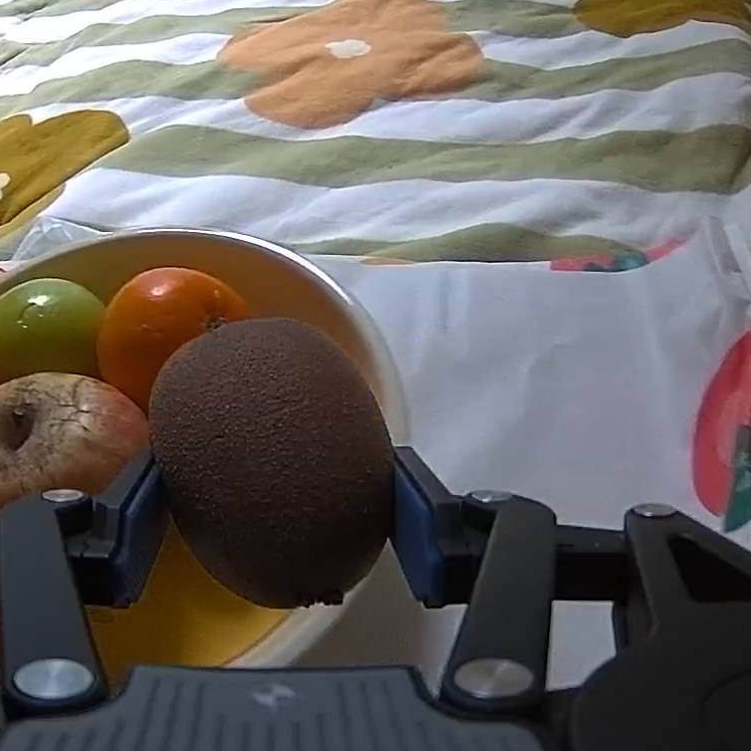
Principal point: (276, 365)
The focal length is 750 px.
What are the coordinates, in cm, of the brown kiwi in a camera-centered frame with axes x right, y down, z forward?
(0.0, 2.5, 12.0)
